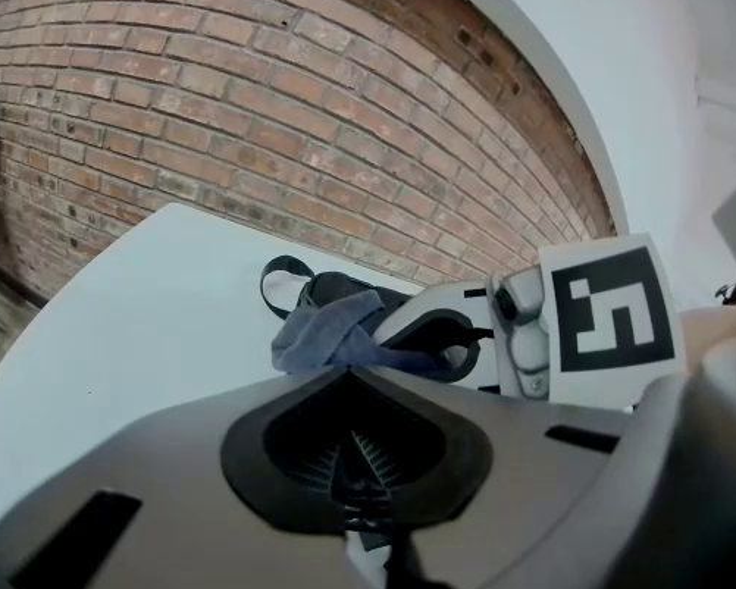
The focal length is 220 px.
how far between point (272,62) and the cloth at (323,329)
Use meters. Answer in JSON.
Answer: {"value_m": 0.495}
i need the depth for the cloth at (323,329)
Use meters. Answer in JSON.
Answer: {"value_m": 0.155}
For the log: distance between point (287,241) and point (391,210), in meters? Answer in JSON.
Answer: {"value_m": 0.273}
